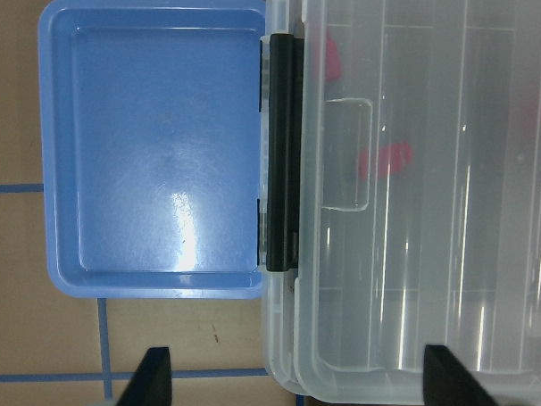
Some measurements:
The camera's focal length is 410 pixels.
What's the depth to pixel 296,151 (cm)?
around 31.5 cm
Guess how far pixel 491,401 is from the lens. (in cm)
around 11.1 cm
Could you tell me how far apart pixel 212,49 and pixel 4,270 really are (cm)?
around 36.4 cm
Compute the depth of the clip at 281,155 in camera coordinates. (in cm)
around 31.1 cm
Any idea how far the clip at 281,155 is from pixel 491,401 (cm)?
around 22.5 cm
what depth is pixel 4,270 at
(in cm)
around 49.7 cm
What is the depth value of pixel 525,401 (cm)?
around 32.2 cm
